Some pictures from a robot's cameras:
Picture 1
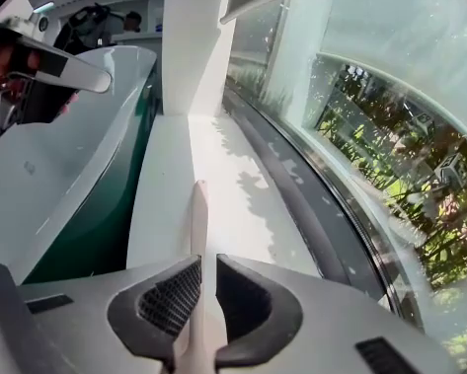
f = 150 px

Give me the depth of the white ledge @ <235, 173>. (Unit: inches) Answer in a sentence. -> The distance from the camera to the white ledge @ <235, 173> is 12.7in.
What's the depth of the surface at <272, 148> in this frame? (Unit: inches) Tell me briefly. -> The camera depth at the surface at <272, 148> is 13.3in.
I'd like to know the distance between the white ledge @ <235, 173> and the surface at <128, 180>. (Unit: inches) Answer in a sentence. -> Between the white ledge @ <235, 173> and the surface at <128, 180>, the distance is 8.6in.
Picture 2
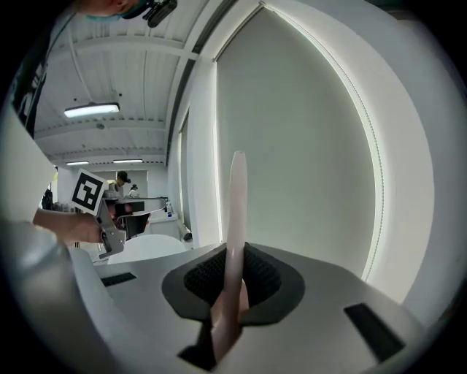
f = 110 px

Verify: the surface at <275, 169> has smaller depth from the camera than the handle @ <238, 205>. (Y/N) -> N.
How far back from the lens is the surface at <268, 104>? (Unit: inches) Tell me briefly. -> The surface at <268, 104> sits 16.1in from the camera.
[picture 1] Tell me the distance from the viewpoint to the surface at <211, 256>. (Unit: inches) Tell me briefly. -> The depth of the surface at <211, 256> is 7.7in.
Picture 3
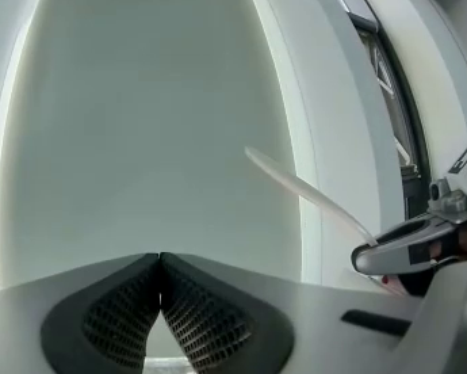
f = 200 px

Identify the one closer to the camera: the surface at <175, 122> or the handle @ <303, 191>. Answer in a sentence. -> Checking the surface at <175, 122> against the handle @ <303, 191>, the one with less depth is the surface at <175, 122>.
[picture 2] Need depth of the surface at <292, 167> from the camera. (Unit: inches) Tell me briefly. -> The depth of the surface at <292, 167> is 13.7in.
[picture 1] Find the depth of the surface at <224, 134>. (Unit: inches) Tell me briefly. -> The surface at <224, 134> sits 17.1in from the camera.
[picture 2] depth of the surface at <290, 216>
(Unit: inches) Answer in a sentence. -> The surface at <290, 216> has a depth from the camera of 14.0in.
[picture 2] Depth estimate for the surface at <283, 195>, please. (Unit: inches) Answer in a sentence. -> The distance from the camera to the surface at <283, 195> is 15.0in.
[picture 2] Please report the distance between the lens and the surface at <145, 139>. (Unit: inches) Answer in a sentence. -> The z-distance from the camera to the surface at <145, 139> is 129.0in.
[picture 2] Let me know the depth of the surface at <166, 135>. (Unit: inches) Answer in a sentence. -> In camera coordinates, the surface at <166, 135> has a depth of 121.8in.
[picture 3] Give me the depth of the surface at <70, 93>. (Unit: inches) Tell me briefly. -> The surface at <70, 93> appears at a camera distance of 14.7in.
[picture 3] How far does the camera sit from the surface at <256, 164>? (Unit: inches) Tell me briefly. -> Measured from the camera, the surface at <256, 164> is 21.2in away.
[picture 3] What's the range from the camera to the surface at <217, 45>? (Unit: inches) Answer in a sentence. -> The camera sees the surface at <217, 45> at a depth of 20.8in.
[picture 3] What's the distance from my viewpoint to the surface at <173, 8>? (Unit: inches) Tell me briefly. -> The surface at <173, 8> lies at roughly 19.3in from the camera.
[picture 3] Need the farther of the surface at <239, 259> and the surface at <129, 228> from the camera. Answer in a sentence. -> Of the surface at <239, 259> and the surface at <129, 228>, the camera is farther from the surface at <239, 259>.
